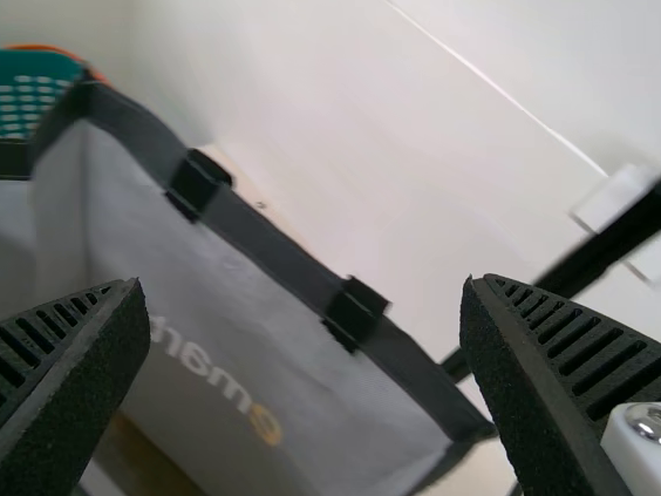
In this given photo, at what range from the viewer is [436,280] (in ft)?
2.10

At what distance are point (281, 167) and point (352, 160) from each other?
6.21 inches

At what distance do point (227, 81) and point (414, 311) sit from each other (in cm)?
49.4

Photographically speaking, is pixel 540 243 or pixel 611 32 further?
pixel 540 243

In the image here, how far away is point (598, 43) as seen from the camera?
419 mm

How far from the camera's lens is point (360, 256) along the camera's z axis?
2.380 ft

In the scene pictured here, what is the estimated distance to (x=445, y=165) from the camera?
0.57 meters

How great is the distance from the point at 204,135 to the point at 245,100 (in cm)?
15.8

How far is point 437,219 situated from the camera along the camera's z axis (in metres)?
0.60

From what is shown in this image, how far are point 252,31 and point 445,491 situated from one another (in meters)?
0.72

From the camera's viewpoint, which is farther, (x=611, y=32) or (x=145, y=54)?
(x=145, y=54)

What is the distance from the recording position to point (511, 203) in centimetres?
52.6

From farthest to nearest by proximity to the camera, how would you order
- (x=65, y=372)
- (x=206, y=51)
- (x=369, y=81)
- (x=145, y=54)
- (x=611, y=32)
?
(x=145, y=54) > (x=206, y=51) > (x=369, y=81) > (x=611, y=32) > (x=65, y=372)

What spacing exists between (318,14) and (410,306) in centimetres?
42.8

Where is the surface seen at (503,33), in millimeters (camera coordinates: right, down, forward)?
(177, -219, 469)

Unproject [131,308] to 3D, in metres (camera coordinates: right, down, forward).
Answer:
(-0.046, 0.014, 0.107)

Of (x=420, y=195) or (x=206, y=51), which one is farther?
(x=206, y=51)

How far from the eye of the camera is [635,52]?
402 mm

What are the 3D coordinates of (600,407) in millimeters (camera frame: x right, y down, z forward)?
(42, 25, 70)

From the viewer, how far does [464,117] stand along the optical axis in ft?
1.73

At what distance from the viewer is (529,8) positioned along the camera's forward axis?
0.45m

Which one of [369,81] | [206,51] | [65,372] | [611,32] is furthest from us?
[206,51]

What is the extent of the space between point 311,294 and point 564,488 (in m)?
0.18
